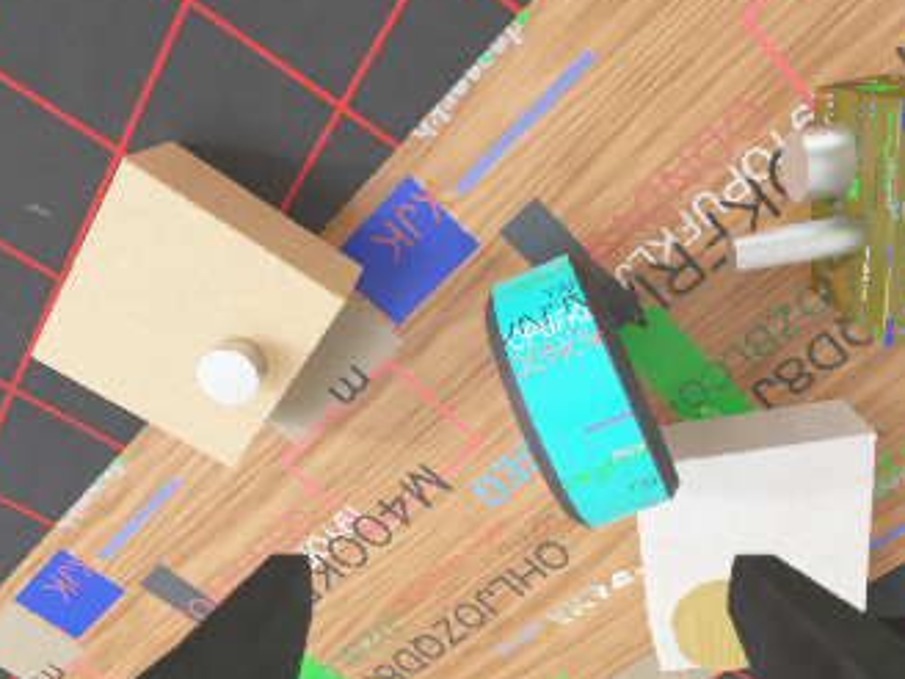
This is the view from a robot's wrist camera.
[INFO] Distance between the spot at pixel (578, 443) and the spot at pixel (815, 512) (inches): 5
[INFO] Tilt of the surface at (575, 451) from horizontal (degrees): 7
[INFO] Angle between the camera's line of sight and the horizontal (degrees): 67
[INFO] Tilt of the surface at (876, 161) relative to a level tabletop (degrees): 90
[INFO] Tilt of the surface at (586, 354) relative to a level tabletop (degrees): 39
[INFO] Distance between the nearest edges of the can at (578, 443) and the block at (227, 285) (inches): 2
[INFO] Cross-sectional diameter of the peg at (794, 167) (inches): 1
